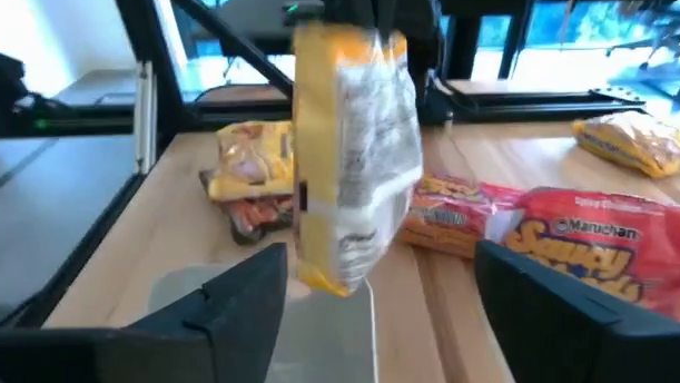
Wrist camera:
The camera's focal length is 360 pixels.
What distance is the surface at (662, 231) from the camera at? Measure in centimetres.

approx. 20.9 centimetres

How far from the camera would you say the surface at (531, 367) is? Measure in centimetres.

approx. 7.6 centimetres

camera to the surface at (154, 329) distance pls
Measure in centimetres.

approx. 5.9 centimetres

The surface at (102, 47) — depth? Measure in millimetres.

approx. 3197 millimetres

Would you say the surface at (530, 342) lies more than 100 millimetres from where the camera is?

no

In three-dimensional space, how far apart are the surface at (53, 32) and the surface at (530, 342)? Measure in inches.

approx. 151.3 inches

